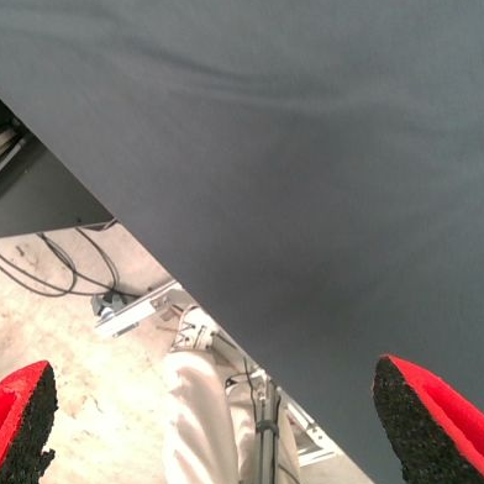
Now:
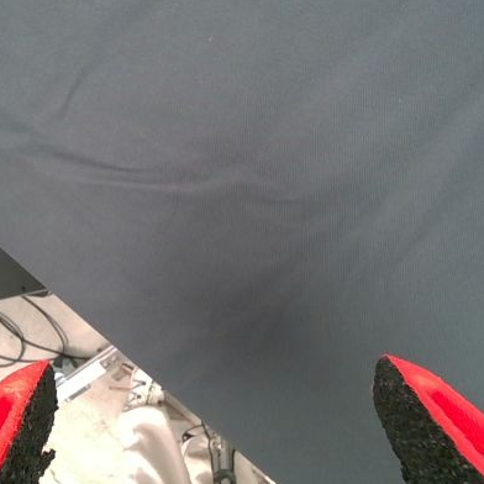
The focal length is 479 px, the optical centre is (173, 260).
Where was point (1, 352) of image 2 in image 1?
[53, 282]
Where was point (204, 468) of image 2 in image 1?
[246, 417]
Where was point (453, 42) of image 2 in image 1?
out of view
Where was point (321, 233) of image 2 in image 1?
[479, 179]
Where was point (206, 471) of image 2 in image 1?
[249, 420]
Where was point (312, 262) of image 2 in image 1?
[459, 215]
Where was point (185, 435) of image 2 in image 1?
[229, 381]
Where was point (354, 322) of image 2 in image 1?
out of view
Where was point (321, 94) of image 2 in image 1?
out of view
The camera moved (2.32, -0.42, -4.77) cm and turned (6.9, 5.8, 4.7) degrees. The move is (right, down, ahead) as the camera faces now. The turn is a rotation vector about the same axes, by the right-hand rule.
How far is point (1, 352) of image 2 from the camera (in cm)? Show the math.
In image 1: (53, 282)
Lens distortion: small
Corrected for the turn = (53, 282) rotated by (-6.9, -5.8, -4.7) degrees = (3, 354)
Parallax in x = 3 - 1 = 2 px, too small to triangulate
Depth by eye: about 142.7 cm
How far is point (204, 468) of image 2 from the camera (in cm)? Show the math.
In image 1: (246, 417)
Lens distortion: small
Corrected for the turn = (246, 417) rotated by (-6.9, -5.8, -4.7) degrees = (215, 477)
Parallax in x = 215 - 204 = 11 px
Pixels from centre = 215 - 173 = 42 px
Depth = (focal length * move right - pixels from centre * move ahead) / parallax = (479 * 2.32 - 42 * (-4.77)) / 11 = (1111.28 - (-200.34)) / 11 = 1311.62 / 11 = 119.2 cm
